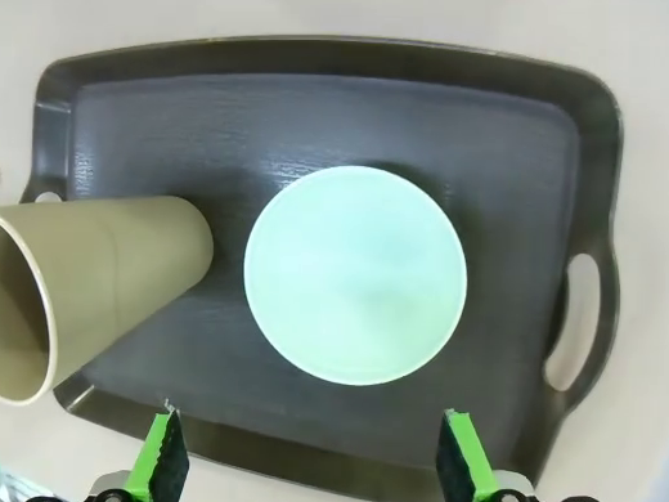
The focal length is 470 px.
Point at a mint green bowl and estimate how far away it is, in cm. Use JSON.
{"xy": [353, 274], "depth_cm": 27.7}
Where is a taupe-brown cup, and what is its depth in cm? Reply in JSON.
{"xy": [55, 294], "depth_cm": 15.7}
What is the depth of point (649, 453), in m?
0.267
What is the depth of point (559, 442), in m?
0.284
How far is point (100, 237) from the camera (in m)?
0.194
